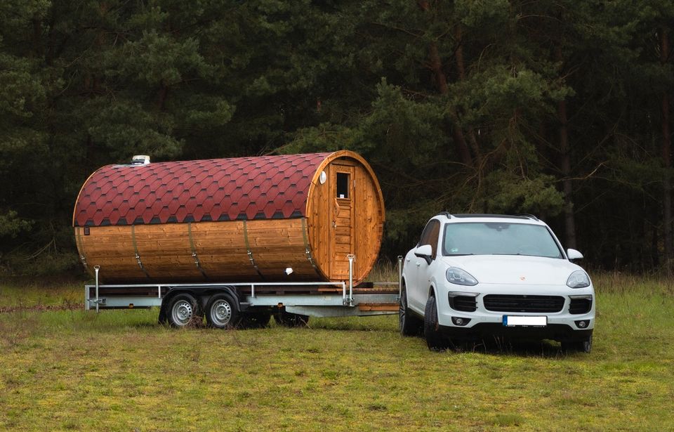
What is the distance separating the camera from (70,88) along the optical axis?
1468 inches

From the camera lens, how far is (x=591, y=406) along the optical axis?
9.35 m

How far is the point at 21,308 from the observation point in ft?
82.4

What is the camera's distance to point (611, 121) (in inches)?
1636

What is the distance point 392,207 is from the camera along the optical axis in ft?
125

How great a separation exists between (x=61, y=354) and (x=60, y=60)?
23.3m

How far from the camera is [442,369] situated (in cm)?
1184

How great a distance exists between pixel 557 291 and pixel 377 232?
7184 mm

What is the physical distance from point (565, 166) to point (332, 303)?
888 inches

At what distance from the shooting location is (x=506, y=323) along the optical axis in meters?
12.9

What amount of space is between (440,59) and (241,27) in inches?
292

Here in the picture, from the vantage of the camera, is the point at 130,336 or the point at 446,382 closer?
the point at 446,382

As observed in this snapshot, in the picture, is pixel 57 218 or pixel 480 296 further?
pixel 57 218

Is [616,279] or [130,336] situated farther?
[616,279]

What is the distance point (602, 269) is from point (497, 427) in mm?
28766

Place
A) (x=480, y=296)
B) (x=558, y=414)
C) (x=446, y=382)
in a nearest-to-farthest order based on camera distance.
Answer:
(x=558, y=414) → (x=446, y=382) → (x=480, y=296)

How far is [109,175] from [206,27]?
18210 mm

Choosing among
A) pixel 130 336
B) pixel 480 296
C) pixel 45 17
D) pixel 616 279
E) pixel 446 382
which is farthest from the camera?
pixel 45 17

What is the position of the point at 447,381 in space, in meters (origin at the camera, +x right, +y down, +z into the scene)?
(1.18, 1.76, 10.91)

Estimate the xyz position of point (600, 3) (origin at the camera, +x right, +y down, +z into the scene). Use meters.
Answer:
(8.75, -7.04, 33.88)

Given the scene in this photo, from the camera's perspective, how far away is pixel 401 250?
4197 centimetres

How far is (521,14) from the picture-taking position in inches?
1372

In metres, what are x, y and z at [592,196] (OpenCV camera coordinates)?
(10.70, -0.82, 42.81)
